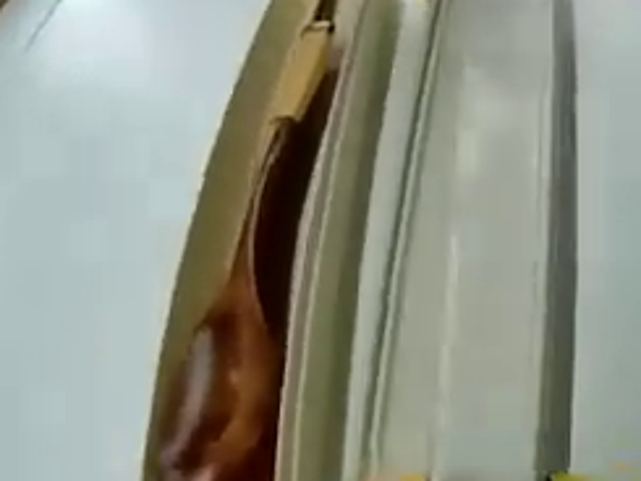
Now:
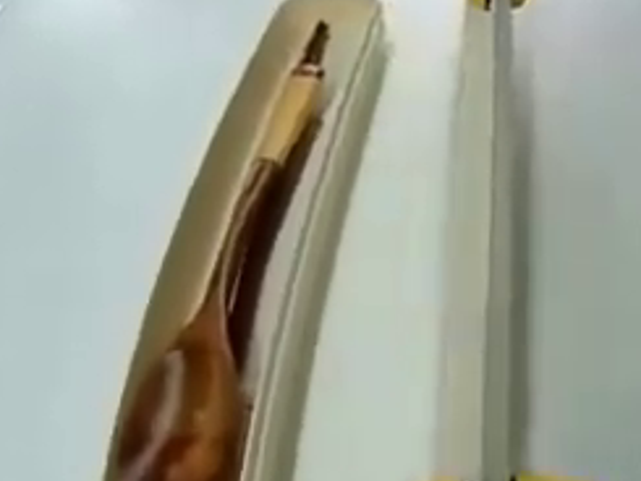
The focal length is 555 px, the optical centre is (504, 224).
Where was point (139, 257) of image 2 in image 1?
[172, 247]
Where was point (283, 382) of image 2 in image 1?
[323, 338]
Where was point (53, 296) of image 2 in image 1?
[94, 306]
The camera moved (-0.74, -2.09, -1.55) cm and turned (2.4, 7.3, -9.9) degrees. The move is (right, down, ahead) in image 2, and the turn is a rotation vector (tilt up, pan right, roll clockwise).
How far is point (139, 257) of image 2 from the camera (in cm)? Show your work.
Same point in image 1: (172, 247)
Lens distortion: too large to triangulate
Depth ≈ 18.8 cm
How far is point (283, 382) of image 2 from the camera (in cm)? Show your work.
Same point in image 1: (323, 338)
Lens distortion: too large to triangulate
Depth ≈ 15.5 cm
